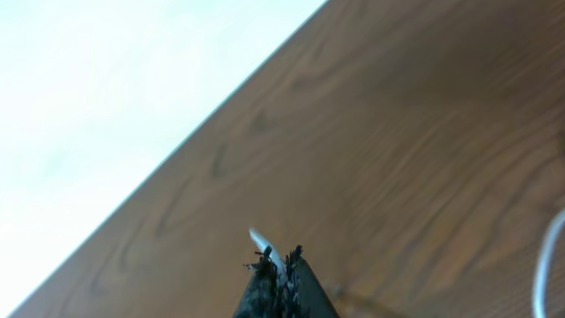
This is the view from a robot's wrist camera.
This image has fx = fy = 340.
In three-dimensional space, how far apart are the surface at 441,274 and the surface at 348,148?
0.150 m
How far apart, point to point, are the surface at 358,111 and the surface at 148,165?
0.363 m
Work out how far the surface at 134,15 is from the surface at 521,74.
0.392 m
